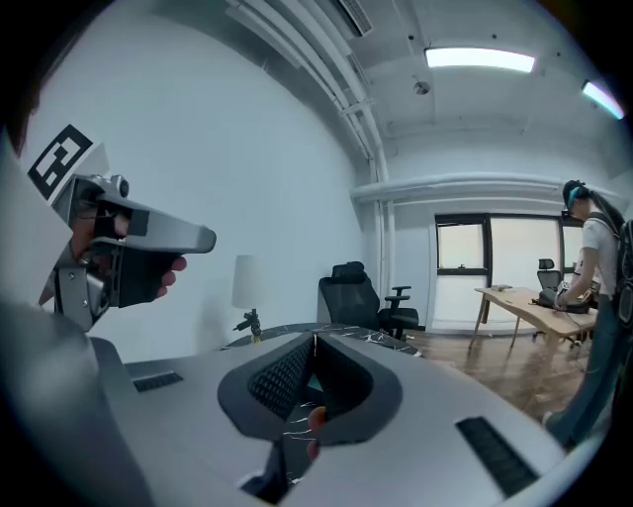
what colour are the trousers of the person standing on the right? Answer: they're blue.
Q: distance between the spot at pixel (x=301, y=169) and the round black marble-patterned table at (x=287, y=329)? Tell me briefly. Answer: Just about 3.8 feet.
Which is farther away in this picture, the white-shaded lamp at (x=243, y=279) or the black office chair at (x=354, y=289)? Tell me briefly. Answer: the black office chair
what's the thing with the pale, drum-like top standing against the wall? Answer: a table lamp
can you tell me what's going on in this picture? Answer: it's a wide fisheye view from a gripper in a white-walled room, with another gripper held on the left, a lamp and office chair near a dark marbled table, and a person standing at a wooden desk on the right.
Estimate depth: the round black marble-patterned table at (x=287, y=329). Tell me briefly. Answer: Somewhere near 2.4 feet.
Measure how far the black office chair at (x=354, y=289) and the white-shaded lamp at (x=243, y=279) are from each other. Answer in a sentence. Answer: That's roughly 3.9 feet.
